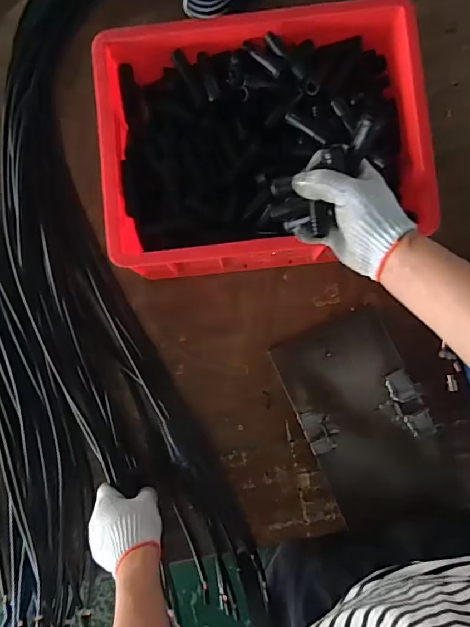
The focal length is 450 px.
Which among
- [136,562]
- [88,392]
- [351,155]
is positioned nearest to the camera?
[351,155]

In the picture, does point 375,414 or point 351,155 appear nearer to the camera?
point 351,155

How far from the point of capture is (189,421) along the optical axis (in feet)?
2.181

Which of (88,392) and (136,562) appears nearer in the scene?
(136,562)

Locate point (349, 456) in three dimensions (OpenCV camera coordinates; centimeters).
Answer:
(16.7, 20.9, 65.1)

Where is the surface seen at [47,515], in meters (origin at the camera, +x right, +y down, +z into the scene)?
(-0.273, 0.295, 0.641)

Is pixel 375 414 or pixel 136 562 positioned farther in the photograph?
pixel 375 414

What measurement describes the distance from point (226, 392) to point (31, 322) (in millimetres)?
310

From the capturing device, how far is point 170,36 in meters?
0.585

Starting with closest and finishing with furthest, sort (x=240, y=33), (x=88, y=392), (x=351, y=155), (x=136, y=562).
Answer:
1. (x=351, y=155)
2. (x=136, y=562)
3. (x=240, y=33)
4. (x=88, y=392)

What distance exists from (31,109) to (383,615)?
2.528 feet

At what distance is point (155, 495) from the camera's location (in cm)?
62.7

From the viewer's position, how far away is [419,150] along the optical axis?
550mm

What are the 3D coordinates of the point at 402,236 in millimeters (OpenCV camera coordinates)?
(163, -74, 436)

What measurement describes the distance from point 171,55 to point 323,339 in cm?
43.8

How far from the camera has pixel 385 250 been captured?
0.441m

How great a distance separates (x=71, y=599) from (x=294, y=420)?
42.2cm

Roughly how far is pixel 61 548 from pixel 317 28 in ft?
2.621

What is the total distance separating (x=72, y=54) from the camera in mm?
693

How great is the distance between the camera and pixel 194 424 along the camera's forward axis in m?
0.666

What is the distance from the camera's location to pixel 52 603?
0.626m

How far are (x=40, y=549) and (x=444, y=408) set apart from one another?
24.58 inches

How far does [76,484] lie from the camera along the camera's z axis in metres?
0.660
